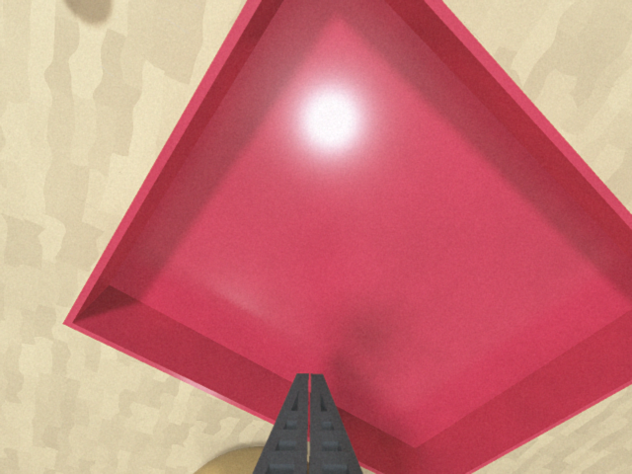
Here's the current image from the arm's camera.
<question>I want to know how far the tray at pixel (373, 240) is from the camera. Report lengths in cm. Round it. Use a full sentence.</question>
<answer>The estimated depth of the tray at pixel (373, 240) from the camera is 20 centimetres.</answer>
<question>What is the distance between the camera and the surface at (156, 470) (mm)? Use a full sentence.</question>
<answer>The surface at (156, 470) is at a depth of 322 millimetres.</answer>
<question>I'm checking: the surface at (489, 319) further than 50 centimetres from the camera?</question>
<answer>no</answer>
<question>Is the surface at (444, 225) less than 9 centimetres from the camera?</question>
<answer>no</answer>
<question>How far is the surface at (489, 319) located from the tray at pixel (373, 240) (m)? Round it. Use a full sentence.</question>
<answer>The vector from the surface at (489, 319) to the tray at pixel (373, 240) has a length of 0.11 metres.</answer>
